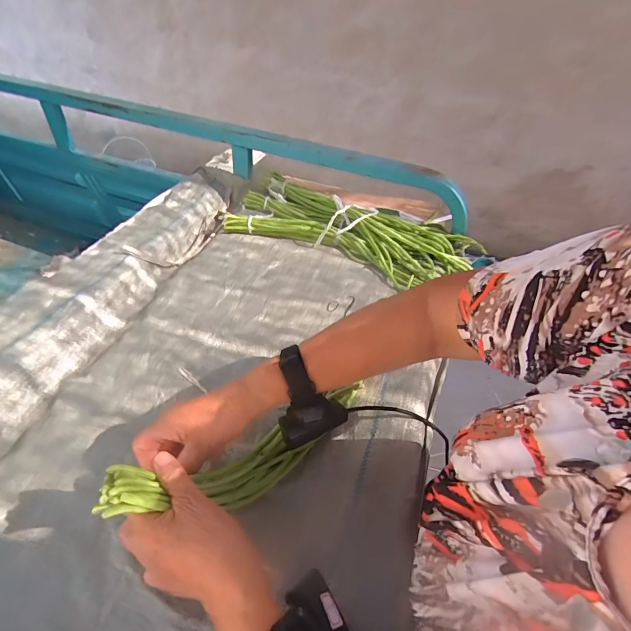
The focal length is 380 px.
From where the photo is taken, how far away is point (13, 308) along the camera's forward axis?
549 millimetres

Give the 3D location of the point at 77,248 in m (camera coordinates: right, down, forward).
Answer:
(-0.739, -0.208, 1.166)

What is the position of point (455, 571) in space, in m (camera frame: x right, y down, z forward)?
(0.093, 0.171, 0.250)

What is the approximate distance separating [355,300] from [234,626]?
0.462 m

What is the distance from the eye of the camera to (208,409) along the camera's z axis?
36.2cm

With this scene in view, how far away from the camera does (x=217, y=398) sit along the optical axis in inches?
14.35

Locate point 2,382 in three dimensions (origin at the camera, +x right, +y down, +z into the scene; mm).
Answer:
(-390, 84, 468)

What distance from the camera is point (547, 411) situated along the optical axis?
9.56 inches

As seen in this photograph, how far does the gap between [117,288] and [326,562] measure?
19.98 inches

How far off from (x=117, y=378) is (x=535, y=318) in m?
0.485

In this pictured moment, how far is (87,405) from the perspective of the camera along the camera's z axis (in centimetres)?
47.5

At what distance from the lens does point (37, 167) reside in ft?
3.572

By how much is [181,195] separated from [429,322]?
2.147 feet

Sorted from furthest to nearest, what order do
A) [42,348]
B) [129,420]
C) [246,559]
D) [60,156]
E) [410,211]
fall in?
[60,156] > [410,211] > [42,348] > [129,420] > [246,559]

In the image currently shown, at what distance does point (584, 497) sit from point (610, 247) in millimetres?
152

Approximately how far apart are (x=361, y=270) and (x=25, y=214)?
3.806 ft

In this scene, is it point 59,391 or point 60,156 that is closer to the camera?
point 59,391

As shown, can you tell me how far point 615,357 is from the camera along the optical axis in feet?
0.742

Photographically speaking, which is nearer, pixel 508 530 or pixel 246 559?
pixel 508 530

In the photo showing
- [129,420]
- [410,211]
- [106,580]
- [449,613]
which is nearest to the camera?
[449,613]

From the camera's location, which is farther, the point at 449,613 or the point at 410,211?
the point at 410,211

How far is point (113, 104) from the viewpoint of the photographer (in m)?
0.847

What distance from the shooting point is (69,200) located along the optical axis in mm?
1144
